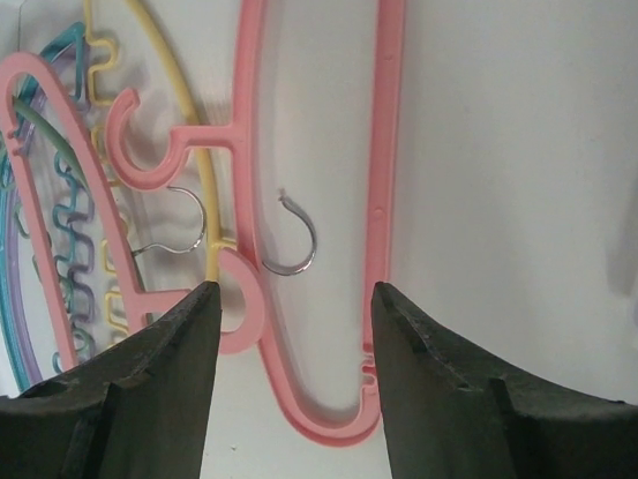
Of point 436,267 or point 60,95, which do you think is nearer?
point 436,267

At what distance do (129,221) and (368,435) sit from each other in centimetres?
25.1

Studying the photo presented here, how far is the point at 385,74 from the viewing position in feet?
0.952

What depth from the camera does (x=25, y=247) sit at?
47.7 centimetres

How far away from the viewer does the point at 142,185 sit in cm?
37.3

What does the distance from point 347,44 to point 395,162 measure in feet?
0.255

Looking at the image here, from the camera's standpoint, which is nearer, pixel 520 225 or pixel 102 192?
pixel 520 225

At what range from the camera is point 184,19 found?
0.350 meters

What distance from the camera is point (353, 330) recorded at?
333 mm

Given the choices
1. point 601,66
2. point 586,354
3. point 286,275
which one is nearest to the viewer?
point 601,66

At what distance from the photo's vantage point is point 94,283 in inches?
17.36

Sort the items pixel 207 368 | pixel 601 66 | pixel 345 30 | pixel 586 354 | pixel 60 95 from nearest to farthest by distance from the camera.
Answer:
1. pixel 207 368
2. pixel 601 66
3. pixel 586 354
4. pixel 345 30
5. pixel 60 95

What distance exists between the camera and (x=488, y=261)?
0.942 ft

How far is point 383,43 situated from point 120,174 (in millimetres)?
221

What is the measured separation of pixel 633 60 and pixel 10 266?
534 millimetres

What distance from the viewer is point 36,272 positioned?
476mm

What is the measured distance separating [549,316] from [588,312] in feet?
0.064

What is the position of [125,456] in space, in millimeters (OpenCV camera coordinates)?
(-26, 29, 66)

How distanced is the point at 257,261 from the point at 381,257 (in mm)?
89

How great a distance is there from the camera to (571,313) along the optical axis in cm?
27.3

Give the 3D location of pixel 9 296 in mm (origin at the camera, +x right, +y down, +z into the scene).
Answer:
(-314, 57, 490)

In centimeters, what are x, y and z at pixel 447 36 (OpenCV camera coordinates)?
(7.1, -11.3, 27.6)

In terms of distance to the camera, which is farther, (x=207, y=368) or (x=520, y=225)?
(x=520, y=225)
